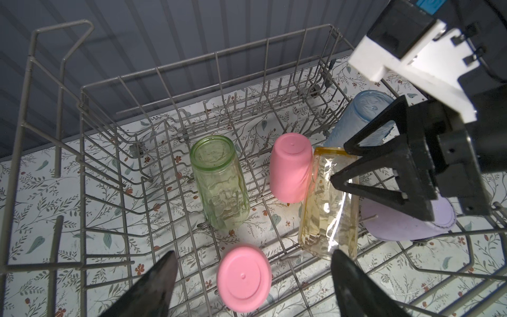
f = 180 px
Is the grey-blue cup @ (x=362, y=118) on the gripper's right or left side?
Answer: right
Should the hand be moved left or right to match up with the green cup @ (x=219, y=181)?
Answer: left
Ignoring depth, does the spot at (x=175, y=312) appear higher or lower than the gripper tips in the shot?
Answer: lower
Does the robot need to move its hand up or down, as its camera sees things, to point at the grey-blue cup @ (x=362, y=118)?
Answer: up
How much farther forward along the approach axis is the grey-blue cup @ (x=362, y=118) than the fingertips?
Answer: ~192 millimetres
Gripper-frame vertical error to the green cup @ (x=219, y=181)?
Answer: down by 37 millimetres
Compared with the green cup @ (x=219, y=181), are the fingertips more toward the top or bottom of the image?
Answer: bottom
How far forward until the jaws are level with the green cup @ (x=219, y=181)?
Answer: ~128 millimetres
